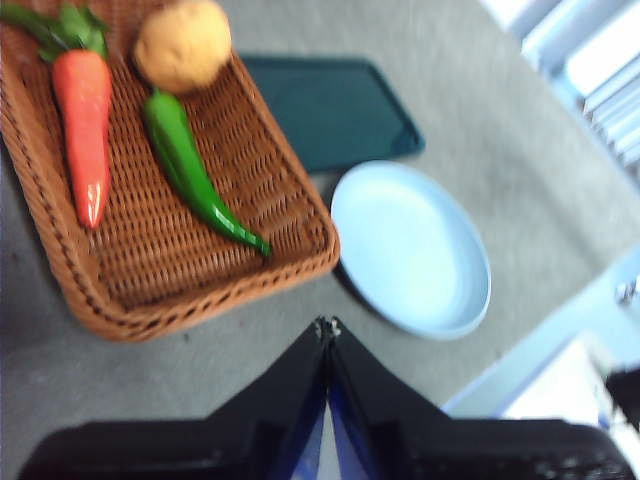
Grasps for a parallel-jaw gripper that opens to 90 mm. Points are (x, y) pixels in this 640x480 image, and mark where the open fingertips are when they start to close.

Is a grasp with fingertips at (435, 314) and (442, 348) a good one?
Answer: Yes

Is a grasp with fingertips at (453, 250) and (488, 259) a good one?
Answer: Yes

